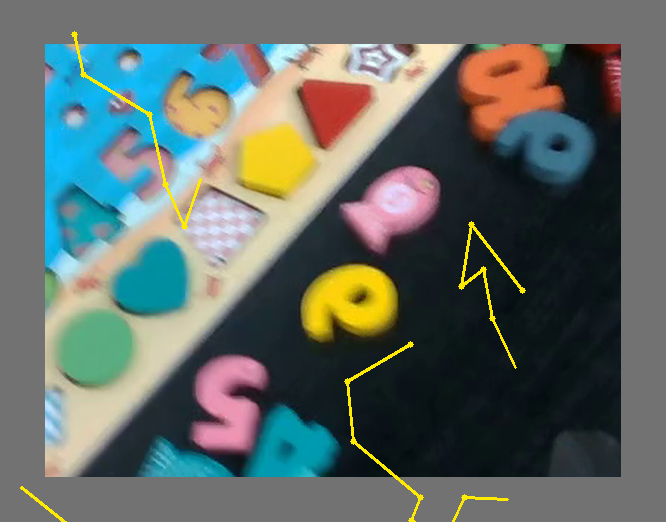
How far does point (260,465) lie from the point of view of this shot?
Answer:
Somewhere near 36.6 centimeters.
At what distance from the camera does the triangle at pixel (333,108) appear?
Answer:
It's 41.1 centimeters away.
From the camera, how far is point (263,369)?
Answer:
Approximately 37.8 centimeters.
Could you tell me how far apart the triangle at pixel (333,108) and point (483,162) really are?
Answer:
That's roughly 7.1 centimeters.
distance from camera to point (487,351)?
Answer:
Roughly 37.1 centimeters.
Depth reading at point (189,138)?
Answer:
The camera is 41.6 centimeters from point (189,138).
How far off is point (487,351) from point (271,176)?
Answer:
About 12.1 centimeters apart.
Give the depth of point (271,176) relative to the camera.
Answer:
Roughly 40.1 centimeters.
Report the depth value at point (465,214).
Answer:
The depth is 39.3 centimeters.
